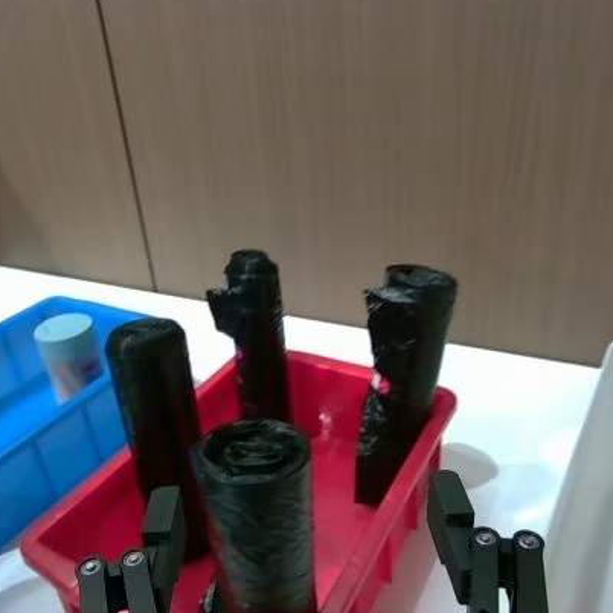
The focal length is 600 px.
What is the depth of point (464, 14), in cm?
48.1
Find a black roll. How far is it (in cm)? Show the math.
Location: (252, 461)
Endpoints: (210, 528), (311, 523)
Span in pixels = √((311 − 210)² + (528 − 523)²) = 101 px
Actual span ≈ 4.1 cm
Depth = focal length × actual span ÷ span in pixels = 600 × 4.1 ÷ 101 = 24.4 cm
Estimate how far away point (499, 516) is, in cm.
41.2
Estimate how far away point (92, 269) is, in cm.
81.0
